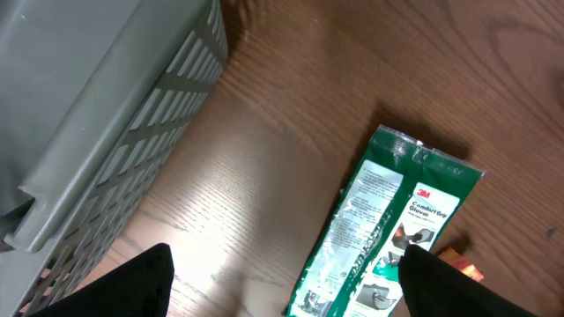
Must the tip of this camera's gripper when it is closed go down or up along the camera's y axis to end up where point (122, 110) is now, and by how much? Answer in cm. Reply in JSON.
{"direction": "up", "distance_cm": 5.8}

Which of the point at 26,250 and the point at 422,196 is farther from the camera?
the point at 422,196

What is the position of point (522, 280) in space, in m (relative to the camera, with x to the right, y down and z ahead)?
(0.338, 0.173, 0.403)

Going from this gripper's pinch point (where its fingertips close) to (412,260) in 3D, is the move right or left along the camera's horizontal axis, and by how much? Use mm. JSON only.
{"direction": "right", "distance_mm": 40}

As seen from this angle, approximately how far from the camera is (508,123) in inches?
14.57

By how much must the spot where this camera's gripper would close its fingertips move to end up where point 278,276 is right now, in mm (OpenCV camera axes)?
(-8, 129, 302)

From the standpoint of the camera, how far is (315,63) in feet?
1.17

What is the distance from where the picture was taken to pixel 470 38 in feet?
1.16

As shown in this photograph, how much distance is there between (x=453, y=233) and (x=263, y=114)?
1.005 feet

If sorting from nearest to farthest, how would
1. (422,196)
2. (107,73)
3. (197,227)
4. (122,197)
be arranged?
(107,73)
(122,197)
(422,196)
(197,227)

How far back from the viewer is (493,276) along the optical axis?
0.40 metres

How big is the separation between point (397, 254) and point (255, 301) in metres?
0.20

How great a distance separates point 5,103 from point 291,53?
1.205 feet

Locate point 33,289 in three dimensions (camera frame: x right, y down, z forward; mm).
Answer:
(-152, 79, 172)

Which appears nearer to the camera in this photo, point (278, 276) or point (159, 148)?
point (159, 148)

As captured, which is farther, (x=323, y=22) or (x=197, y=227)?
(x=197, y=227)

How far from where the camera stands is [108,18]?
0.35 meters

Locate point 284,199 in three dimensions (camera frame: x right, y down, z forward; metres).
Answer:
(0.000, 0.054, 0.382)

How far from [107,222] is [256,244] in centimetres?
19.2

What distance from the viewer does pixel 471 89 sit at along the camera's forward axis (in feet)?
1.19

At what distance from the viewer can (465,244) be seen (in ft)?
1.29

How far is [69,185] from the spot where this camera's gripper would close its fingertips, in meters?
0.12

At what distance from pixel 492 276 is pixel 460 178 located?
177mm

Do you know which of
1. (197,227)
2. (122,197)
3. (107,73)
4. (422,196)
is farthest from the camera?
(197,227)

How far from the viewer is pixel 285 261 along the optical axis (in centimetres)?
39.4

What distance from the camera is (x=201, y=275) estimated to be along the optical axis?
0.40 meters

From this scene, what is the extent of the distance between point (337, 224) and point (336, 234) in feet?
0.04
